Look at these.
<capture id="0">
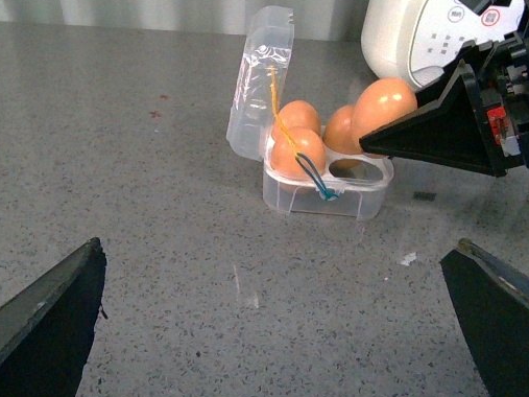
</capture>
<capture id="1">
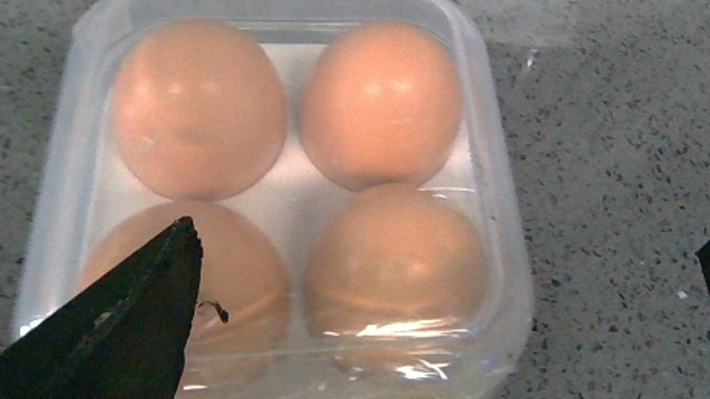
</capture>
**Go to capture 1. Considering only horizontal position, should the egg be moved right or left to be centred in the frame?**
right

